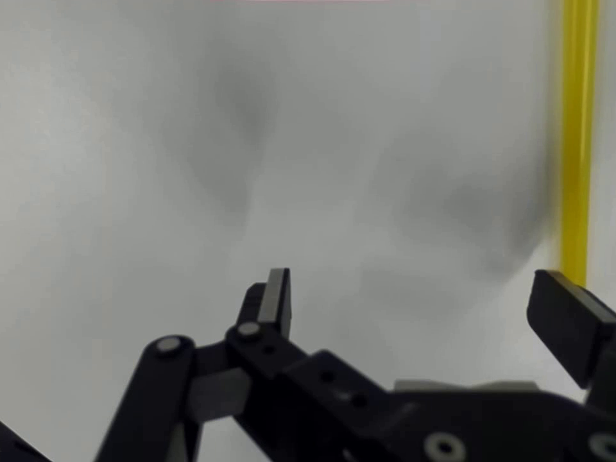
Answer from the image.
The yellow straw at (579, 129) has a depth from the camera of 13.0 centimeters.
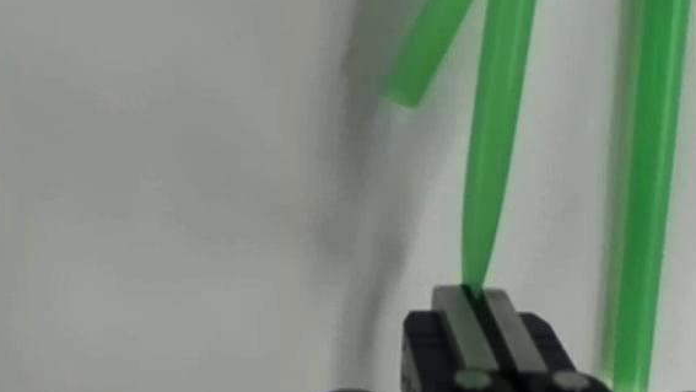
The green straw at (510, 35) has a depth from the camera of 15.7 centimeters.
